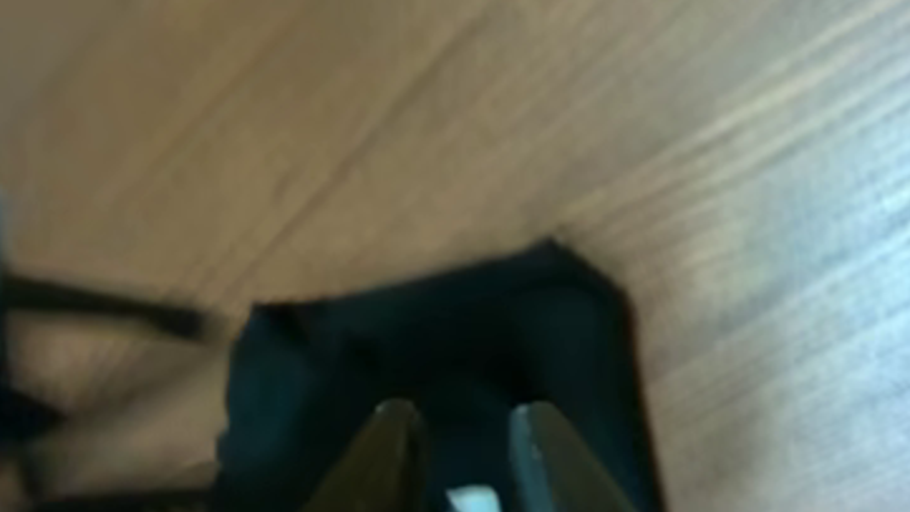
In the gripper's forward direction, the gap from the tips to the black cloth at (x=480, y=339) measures 24.1 centimeters.
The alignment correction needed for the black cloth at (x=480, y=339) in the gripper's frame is 0.6 centimeters to the right and 17.2 centimeters down.
